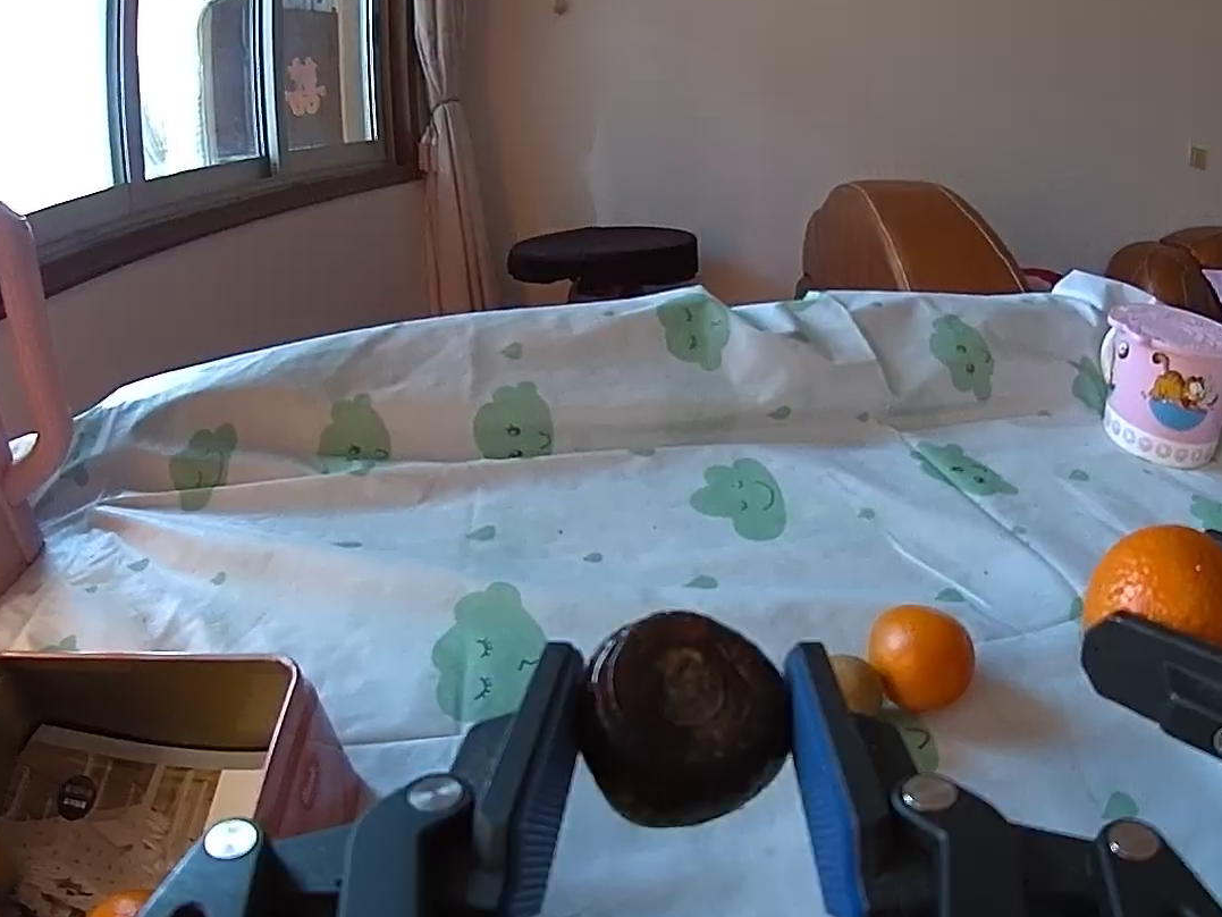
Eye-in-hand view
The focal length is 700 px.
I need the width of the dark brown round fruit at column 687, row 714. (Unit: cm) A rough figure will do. approximately 3 cm
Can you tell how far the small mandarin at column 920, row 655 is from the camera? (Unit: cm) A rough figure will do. approximately 20 cm
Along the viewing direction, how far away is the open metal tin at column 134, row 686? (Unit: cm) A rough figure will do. approximately 16 cm
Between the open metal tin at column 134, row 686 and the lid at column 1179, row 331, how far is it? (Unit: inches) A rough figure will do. approximately 22 in
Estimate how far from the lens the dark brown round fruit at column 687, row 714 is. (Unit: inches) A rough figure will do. approximately 4 in
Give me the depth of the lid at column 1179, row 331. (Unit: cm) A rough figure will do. approximately 35 cm
